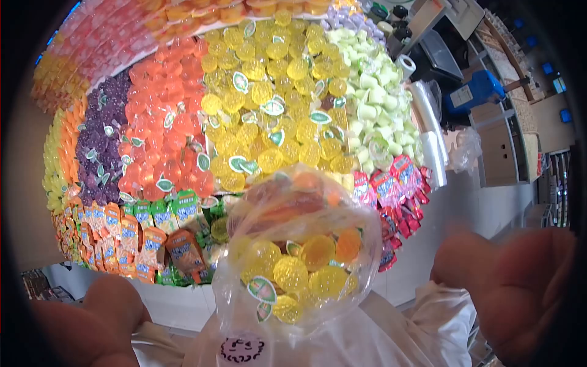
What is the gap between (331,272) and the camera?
22.3 cm

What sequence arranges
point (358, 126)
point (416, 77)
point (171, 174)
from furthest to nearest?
point (416, 77)
point (358, 126)
point (171, 174)

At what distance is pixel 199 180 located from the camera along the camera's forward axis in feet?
1.125

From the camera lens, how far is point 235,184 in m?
0.368

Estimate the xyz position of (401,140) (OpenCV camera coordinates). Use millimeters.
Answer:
(273, -120, 419)

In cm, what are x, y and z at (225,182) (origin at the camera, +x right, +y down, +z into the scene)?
(-14.3, -1.1, 36.9)

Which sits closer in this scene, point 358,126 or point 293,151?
point 293,151

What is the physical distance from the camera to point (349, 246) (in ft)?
0.797

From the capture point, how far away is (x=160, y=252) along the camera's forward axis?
0.335 meters

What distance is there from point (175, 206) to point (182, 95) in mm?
261

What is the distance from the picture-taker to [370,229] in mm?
243

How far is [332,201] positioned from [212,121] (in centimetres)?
29.6

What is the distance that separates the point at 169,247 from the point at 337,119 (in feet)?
1.561

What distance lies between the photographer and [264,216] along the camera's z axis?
11.13 inches

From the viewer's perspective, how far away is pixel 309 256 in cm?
24.9

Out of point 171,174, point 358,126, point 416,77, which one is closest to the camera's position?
point 171,174

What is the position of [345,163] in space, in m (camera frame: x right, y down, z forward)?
(0.102, -0.049, 0.376)

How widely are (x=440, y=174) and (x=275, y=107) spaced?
0.612 metres

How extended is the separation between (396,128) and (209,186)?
0.461 metres

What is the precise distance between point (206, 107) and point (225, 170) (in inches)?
5.51

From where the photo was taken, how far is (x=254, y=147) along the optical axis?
0.391m

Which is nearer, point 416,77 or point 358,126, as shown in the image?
point 358,126
